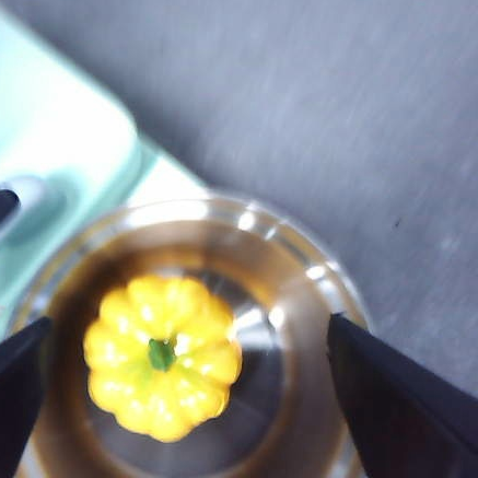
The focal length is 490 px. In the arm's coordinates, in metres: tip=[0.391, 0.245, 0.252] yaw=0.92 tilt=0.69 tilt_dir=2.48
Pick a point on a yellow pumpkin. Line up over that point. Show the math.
Yellow pumpkin: pixel (161, 357)
Going straight down, the gripper lands at: (186, 353)
Error right in the picture ~ -0.011 m
Error up in the picture ~ -0.002 m
Picture right, in the arm's axes = (cos(yaw), sin(yaw)) = (cos(0.92), sin(0.92)) = (0.606, 0.796)
Picture up, in the arm's axes = (-sin(yaw), cos(yaw)) = (-0.796, 0.606)
Move = error right * picture right + error up * picture up = -0.011 * (0.606, 0.796) + (-0.002) * (-0.796, 0.606) = (-0.005, -0.010) m
New position = tip + move = (0.391, 0.245) + (-0.005, -0.010) = (0.386, 0.235) m
Distance to move = sqrt((-0.005)**2 + (-0.010)**2) = 0.011 m
Lined up before moving (within 0.02 m)? 0.011 < 0.02, so yes
